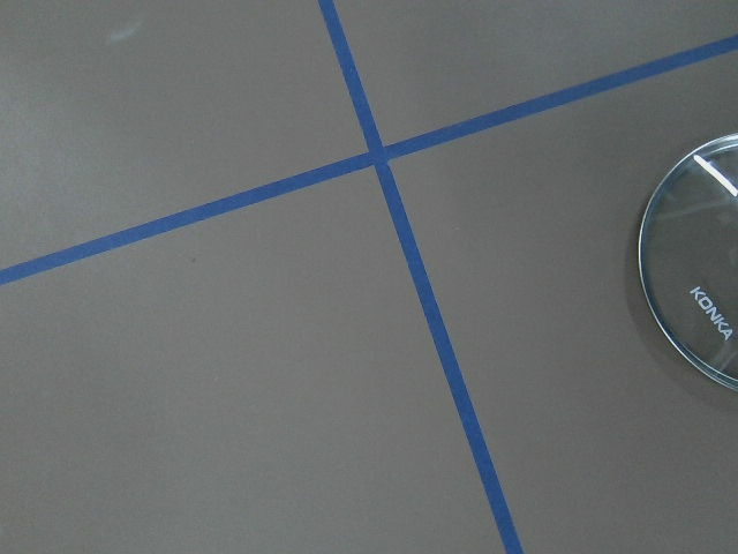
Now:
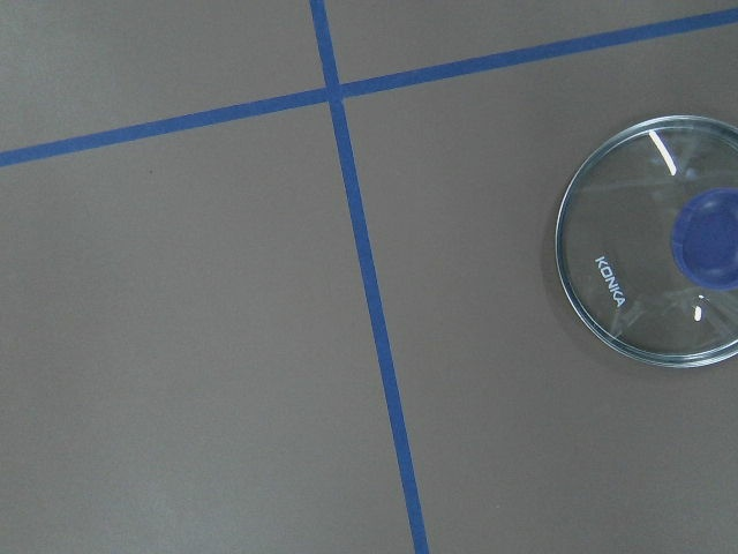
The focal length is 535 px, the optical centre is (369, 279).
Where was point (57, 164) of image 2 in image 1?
[92, 265]
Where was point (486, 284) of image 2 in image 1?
[573, 334]
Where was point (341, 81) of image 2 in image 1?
[385, 143]
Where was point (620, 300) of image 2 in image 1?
[728, 332]
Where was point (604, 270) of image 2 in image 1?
[702, 301]
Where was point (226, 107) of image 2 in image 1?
[267, 184]
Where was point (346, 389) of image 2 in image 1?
[435, 476]
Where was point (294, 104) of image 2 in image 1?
[338, 172]
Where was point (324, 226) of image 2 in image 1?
[386, 294]
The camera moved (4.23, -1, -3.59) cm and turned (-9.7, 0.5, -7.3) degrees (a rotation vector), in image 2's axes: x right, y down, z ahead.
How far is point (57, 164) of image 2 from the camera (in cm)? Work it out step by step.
In image 1: (92, 265)
Lens distortion: small
Without the rotation = (92, 265) rotated by (9.7, -0.5, 7.3) degrees = (89, 136)
Shift in x = 89 - 57 = 32 px
Pixels from centre = 89 - 369 = -280 px
Depth = (focal length × move right - pixels from centre × move ahead) / shift = (535 × 4.23 - (-280) × (-3.59)) / 32 = (2263.05 - 1005.2) / 32 = 1257.85 / 32 = 39.3 cm
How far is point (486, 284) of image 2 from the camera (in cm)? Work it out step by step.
In image 1: (573, 334)
Lens distortion: small
Without the rotation = (573, 334) rotated by (9.7, -0.5, 7.3) degrees = (563, 268)
Shift in x = 563 - 486 = 77 px
Pixels from centre = 563 - 369 = 194 px
Depth = (focal length × move right - pixels from centre × move ahead) / shift = (535 × 4.23 - 194 × (-3.59)) / 77 = (2263.05 - (-696.46)) / 77 = 2959.51 / 77 = 38.4 cm
